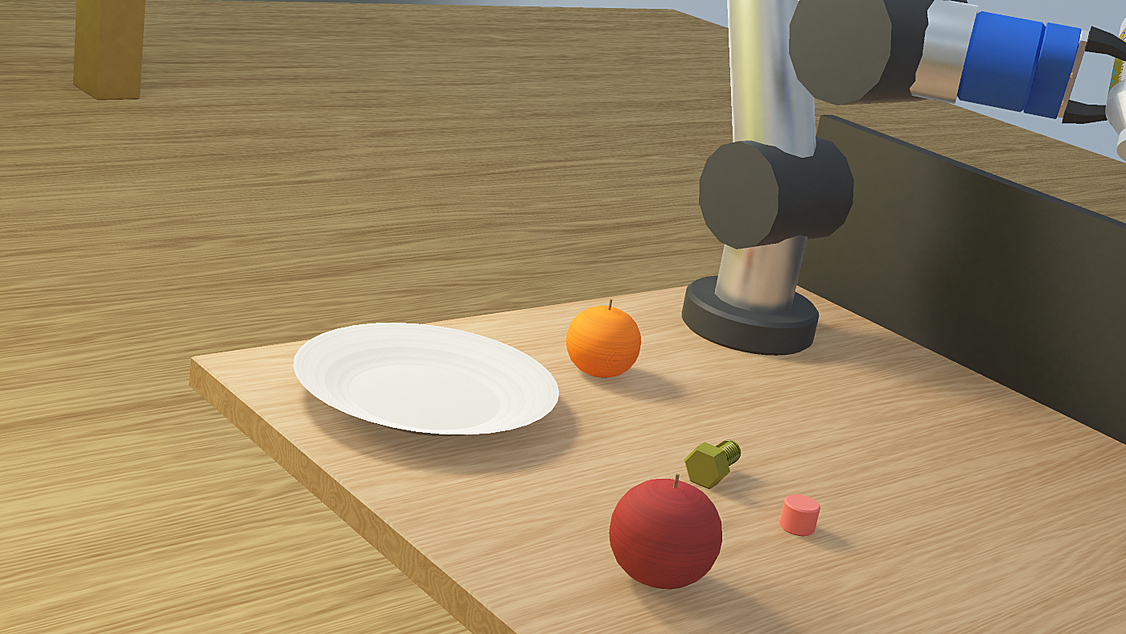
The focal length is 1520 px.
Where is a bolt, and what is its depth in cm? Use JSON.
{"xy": [711, 463], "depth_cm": 120.6}
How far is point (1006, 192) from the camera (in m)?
1.552
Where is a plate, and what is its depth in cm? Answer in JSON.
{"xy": [425, 379], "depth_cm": 131.9}
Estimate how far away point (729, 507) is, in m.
1.191
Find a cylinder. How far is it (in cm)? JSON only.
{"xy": [799, 515], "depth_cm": 115.8}
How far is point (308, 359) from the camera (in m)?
1.279
